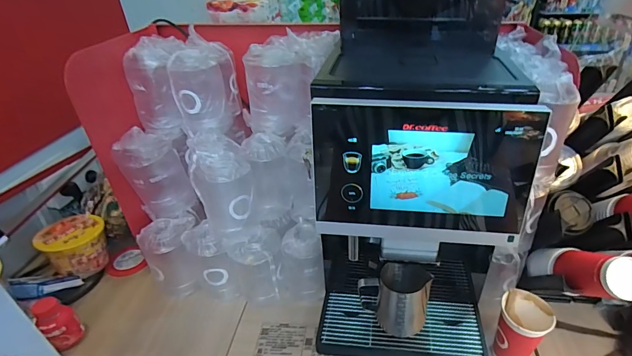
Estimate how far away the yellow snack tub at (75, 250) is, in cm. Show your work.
Edge pixels: (33, 246), (106, 246)
Actual size ≈ 17.8 cm
Size in the image = 106 - 33 = 73 px
Focal length ≈ 360 px
Distance from the camera = focal length × actual size / size in the image = 360 × 17.8 / 73 = 87.8 cm
